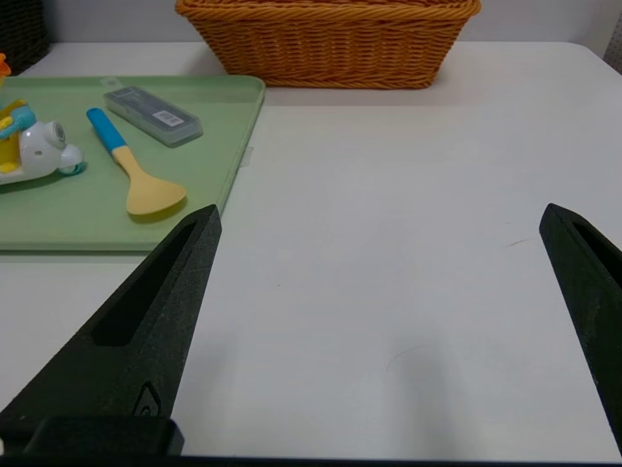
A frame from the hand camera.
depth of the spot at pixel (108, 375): 6.8 cm
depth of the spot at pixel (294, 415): 19.1 cm
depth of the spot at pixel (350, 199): 30.9 cm
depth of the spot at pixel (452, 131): 37.6 cm
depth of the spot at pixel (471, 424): 18.1 cm
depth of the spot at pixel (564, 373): 19.5 cm
